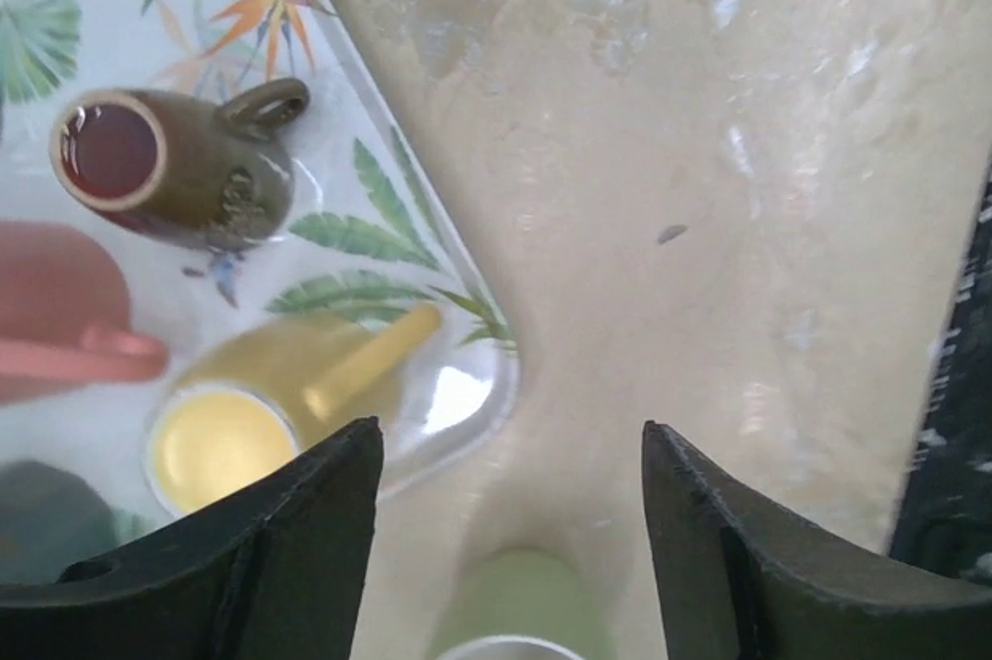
**When pixel columns are numbered from the left, which object has the smaller column index, the yellow mug located at (295, 378) or the light green mug located at (515, 598)?
A. the light green mug
B. the yellow mug**
B

**If the photo were cut vertically halfway between the light green mug located at (515, 598) and the yellow mug located at (295, 378), would the yellow mug located at (295, 378) be on the right or left piece?
A. right
B. left**
B

**If a horizontal line sweeps up the photo from its bottom edge, which would it touch first, the light green mug located at (515, 598) or the yellow mug located at (295, 378)?
A. the yellow mug
B. the light green mug**
B

